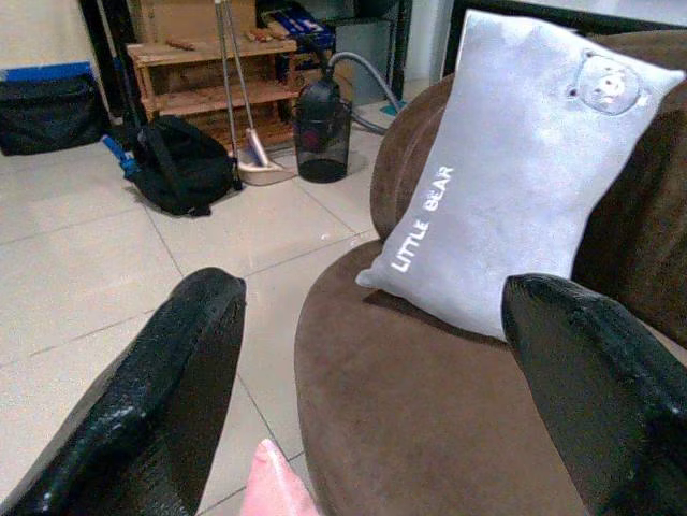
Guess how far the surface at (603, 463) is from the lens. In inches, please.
2.7 inches
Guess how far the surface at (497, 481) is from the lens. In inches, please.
16.6 inches
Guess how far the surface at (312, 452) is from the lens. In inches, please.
19.7 inches
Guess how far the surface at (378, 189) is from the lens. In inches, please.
28.3 inches
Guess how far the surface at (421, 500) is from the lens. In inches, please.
16.4 inches
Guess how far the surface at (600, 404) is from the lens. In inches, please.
2.7 inches
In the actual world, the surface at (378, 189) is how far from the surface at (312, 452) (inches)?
16.2 inches
